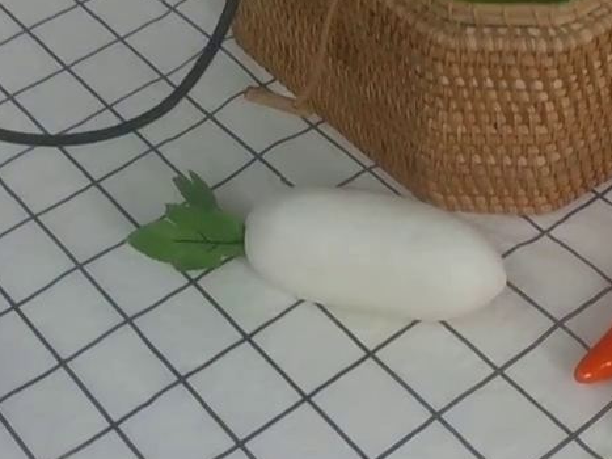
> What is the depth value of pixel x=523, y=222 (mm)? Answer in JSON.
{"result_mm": 618}
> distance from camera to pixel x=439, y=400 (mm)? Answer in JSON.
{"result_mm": 548}
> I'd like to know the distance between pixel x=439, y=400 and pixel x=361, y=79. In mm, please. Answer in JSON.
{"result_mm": 173}
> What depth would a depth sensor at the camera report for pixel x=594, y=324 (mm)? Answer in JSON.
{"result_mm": 571}
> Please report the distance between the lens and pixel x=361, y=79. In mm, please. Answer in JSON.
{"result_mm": 616}
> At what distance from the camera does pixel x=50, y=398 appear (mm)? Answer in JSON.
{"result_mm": 564}
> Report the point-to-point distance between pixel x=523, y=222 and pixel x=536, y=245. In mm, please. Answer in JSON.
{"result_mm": 17}
